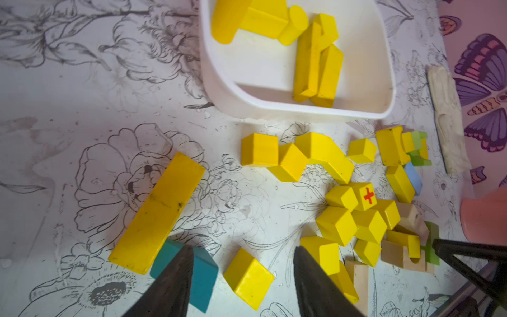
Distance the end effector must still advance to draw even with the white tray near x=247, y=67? 17.3 cm
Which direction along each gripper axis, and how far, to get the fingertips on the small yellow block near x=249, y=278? 0.4 cm right; 7.1 cm down; 3.1 cm forward
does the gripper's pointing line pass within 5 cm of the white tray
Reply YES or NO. NO
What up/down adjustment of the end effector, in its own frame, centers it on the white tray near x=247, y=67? 8.0 cm up
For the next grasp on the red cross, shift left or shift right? right
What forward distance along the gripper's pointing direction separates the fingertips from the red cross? 12.7 cm
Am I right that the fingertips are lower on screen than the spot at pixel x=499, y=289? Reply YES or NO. NO
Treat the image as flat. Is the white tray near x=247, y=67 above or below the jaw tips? above
